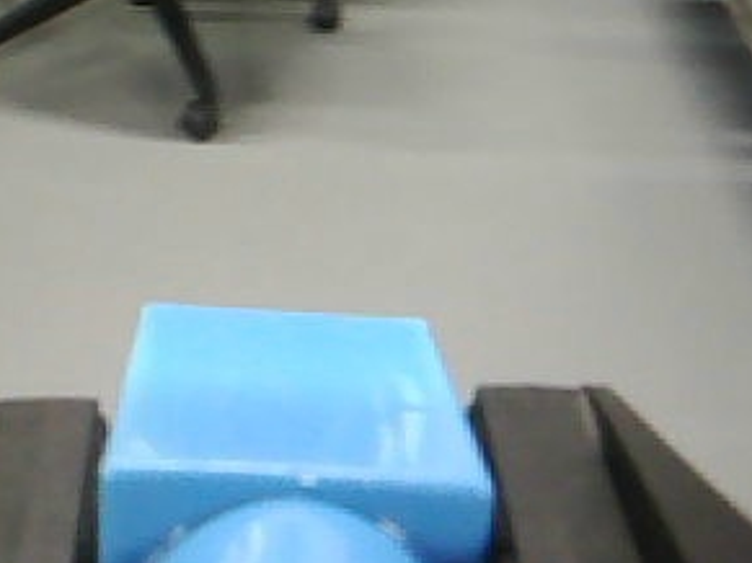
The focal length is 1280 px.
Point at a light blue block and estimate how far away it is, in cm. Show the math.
Position in the image: (249, 404)
Edges: (105, 458), (489, 478)
Size in the image = √((489 - 105)² + (478 - 458)²) = 385 px
True size ≈ 3.0 cm
Depth = focal length · true size / size in the image = 1280 · 3.0 / 385 = 10.0 cm
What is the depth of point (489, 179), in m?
1.853
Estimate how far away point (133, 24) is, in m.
2.129
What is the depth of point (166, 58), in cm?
205.8
